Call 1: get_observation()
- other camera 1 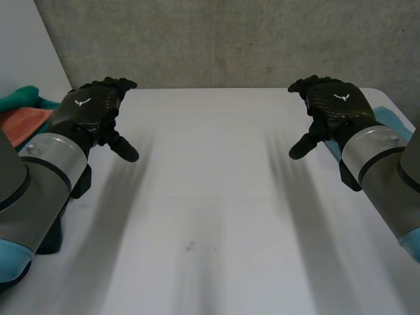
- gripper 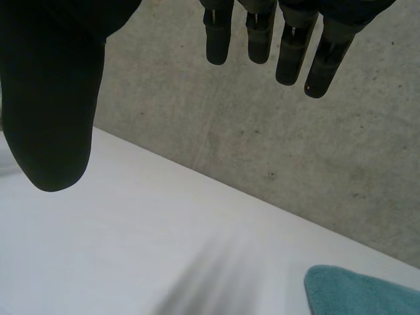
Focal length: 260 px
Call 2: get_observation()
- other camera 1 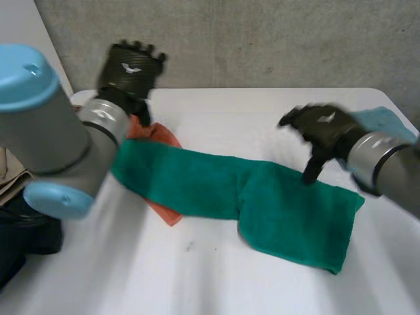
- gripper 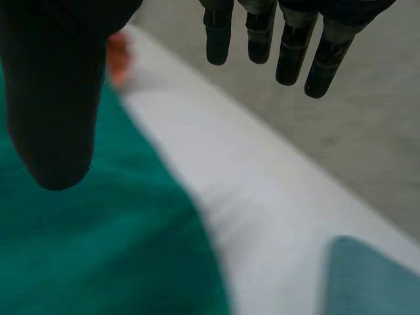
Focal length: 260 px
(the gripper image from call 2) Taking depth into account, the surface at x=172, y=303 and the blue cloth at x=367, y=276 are 9.5 inches apart.
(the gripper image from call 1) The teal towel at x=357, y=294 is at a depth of 13.1 inches.
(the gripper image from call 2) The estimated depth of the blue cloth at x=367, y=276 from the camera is 12.0 inches.
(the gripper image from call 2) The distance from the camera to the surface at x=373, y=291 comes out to 11.1 inches.
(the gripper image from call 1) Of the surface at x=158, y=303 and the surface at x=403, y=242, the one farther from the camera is the surface at x=403, y=242.
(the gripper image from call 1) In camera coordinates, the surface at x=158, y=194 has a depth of 21.3 inches.
